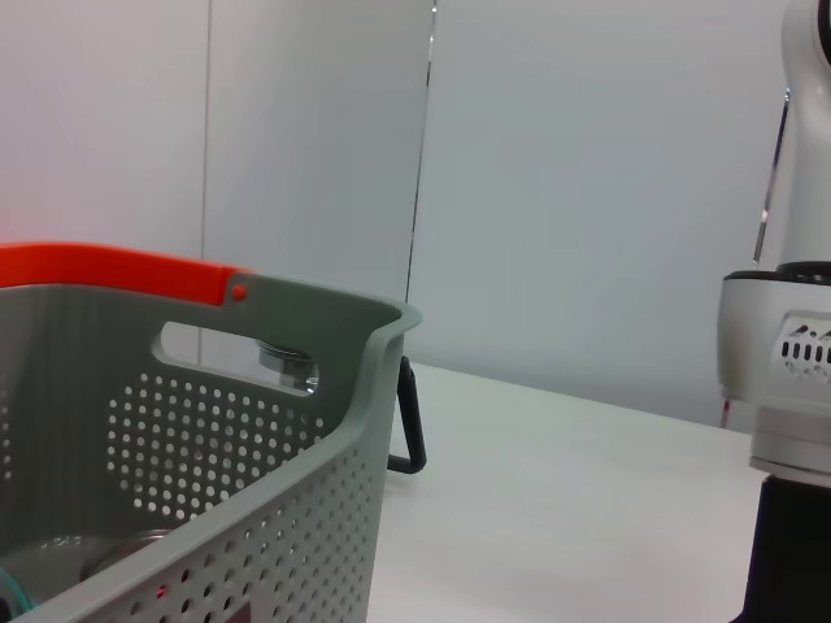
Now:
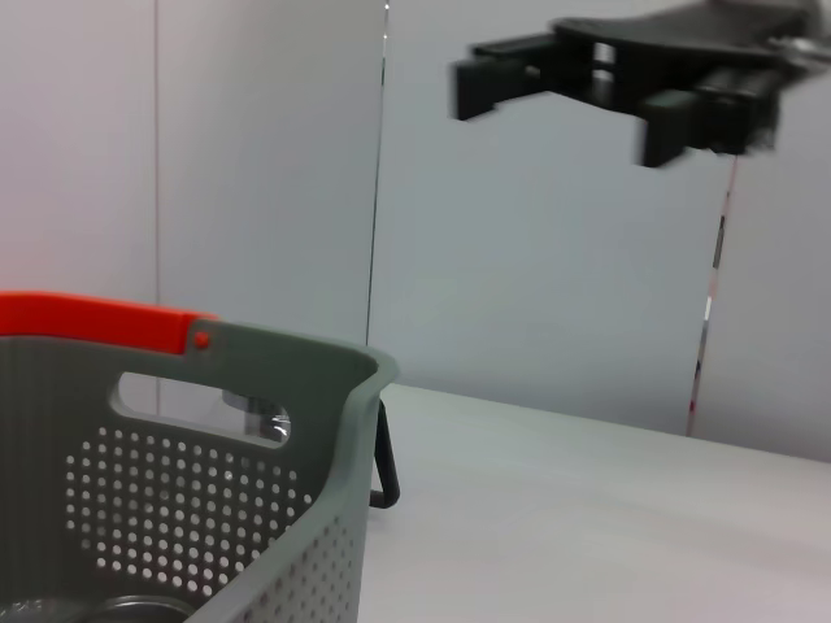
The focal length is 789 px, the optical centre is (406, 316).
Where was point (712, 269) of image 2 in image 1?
[752, 261]
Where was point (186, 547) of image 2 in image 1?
[217, 489]
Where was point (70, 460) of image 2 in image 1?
[113, 403]
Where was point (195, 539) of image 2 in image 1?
[226, 482]
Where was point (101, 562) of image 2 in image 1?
[138, 503]
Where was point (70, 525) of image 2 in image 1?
[110, 466]
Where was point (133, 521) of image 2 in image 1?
[169, 463]
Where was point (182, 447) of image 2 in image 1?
[217, 394]
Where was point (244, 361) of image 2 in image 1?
[277, 312]
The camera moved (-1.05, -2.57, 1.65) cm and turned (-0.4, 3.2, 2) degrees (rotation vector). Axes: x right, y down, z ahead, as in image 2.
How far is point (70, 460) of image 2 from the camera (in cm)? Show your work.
Match in image 1: (113, 403)
Lens distortion: small
Without the rotation = (113, 403) rotated by (0.4, -3.2, -2) degrees = (65, 411)
Shift in y = 411 − 460 = -49 px
Pixels from centre = 411 − 316 = 95 px
Depth = (focal length × move down − pixels from centre × move ahead) / shift = (789 × (-2.57) − 95 × 1.65) / (-49) = (-2027.73 − 156.75) / (-49) = -2184.48 / (-49) = 44.6 cm
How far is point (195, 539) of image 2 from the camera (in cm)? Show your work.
Match in image 1: (226, 482)
Lens distortion: small
Without the rotation = (226, 482) rotated by (0.4, -3.2, -2) degrees = (185, 486)
Shift in y = 486 − 539 = -53 px
Pixels from centre = 486 − 316 = 170 px
Depth = (focal length × move down − pixels from centre × move ahead) / shift = (789 × (-2.57) − 170 × 1.65) / (-53) = (-2027.73 − 280.5) / (-53) = -2308.23 / (-53) = 43.6 cm
